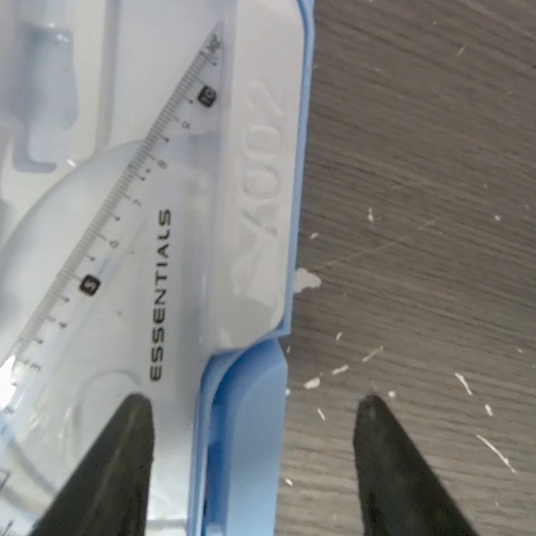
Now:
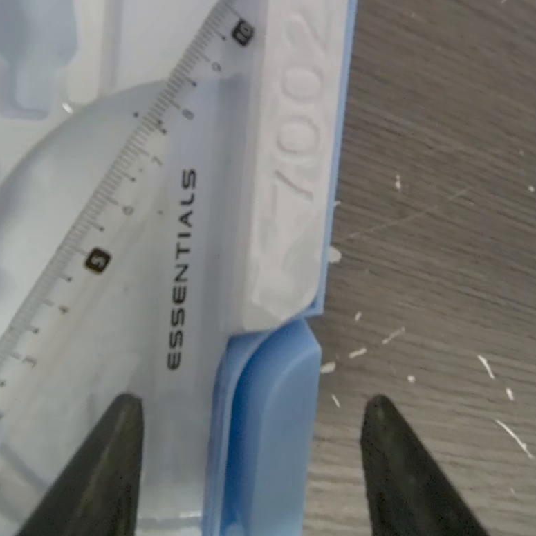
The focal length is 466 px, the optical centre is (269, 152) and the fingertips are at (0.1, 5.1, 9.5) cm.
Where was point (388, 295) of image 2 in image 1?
[366, 316]
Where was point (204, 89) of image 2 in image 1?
[175, 144]
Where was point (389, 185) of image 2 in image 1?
[362, 218]
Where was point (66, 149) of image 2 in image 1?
[68, 195]
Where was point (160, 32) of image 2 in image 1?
[145, 99]
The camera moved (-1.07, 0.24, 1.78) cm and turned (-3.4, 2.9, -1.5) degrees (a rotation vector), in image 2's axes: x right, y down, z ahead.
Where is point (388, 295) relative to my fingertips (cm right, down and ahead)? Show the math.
In image 1: (366, 316)
Lens distortion: small
With the camera's turn undone = (366, 316) rotated by (3.4, -2.9, 1.5) degrees = (336, 286)
Shift in x = 336 - 388 = -52 px
Pixels from centre = 336 - 269 = 67 px
Depth = (focal length × move right - pixels from centre × move ahead) / shift = (466 × (-1.07) - 67 × 1.78) / (-52) = (-498.62 - 119.26) / (-52) = -617.88 / (-52) = 11.9 cm
Right of the camera ≈ 3.1 cm
Down from the camera ≈ 3.4 cm
Offset = (right, down, depth) - fingertips = (3.1, 3.4, 11.9) - (0.1, 5.1, 9.5) = (3.0, -1.7, 2.4) cm
Between the fingers? no
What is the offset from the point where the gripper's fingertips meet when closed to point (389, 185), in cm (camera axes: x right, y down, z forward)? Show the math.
In image 1: (362, 218)
Lens distortion: small
With the camera's turn undone = (362, 218) rotated by (3.4, -2.9, 1.5) degrees = (336, 192)
Shift in x = 336 - 389 = -53 px
Pixels from centre = 336 - 269 = 67 px
Depth = (focal length × move right - pixels from centre × move ahead) / shift = (466 × (-1.07) - 67 × 1.78) / (-53) = (-498.62 - 119.26) / (-53) = -617.88 / (-53) = 11.7 cm
Right of the camera = (x - centre x) × depth / focal length = (389 - 269) × 11.7 / 466 = 3.0 cm
Down from the camera = (y - centre y) × depth / focal length = (185 - 152) × 11.7 / 466 = 0.8 cm
Offset = (right, down, depth) - fingertips = (3.0, 0.8, 11.7) - (0.1, 5.1, 9.5) = (2.9, -4.3, 2.2) cm
Between the fingers? no
